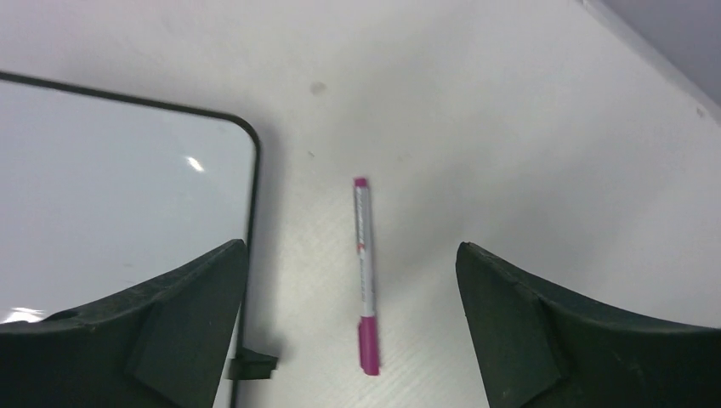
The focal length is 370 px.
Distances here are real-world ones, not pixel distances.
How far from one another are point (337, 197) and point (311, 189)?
0.021 m

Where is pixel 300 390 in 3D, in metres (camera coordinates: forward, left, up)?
(0.273, 0.042, -0.139)

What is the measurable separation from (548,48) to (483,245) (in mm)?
150

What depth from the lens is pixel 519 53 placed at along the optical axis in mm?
267

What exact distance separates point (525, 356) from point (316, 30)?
27.4cm

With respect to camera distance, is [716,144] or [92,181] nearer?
[92,181]

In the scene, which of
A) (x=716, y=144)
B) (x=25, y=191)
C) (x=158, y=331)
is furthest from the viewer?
(x=716, y=144)

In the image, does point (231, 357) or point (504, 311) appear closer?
point (504, 311)

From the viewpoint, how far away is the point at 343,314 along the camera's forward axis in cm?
27.3

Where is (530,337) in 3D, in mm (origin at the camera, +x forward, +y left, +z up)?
(86, -40, -32)

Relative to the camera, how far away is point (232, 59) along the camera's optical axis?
0.297 metres

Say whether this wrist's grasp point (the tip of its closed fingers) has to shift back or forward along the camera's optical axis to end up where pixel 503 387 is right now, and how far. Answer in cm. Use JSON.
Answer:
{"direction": "back", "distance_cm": 4.8}

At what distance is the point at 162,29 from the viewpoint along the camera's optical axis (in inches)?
12.12

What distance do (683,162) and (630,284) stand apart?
3.57 inches

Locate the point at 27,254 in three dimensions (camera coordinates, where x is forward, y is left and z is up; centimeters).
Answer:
(20.6, 18.7, -2.9)

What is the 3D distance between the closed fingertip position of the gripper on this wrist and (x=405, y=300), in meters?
0.135

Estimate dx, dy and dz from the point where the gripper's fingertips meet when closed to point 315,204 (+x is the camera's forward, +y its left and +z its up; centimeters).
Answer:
(13.1, 2.9, 1.7)

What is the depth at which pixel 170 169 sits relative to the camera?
0.236 meters

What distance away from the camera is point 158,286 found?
0.095 meters

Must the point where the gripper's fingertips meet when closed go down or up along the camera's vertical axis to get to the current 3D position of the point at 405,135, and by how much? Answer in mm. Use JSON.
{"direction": "up", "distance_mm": 69}

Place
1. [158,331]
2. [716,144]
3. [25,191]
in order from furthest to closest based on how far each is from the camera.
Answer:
[716,144]
[25,191]
[158,331]

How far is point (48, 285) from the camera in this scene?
210mm

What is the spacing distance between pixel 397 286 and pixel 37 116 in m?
0.247

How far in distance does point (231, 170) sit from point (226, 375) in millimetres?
138

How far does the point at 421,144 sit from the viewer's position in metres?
0.273

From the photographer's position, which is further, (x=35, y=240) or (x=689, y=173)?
(x=689, y=173)

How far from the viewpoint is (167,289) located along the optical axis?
92 mm
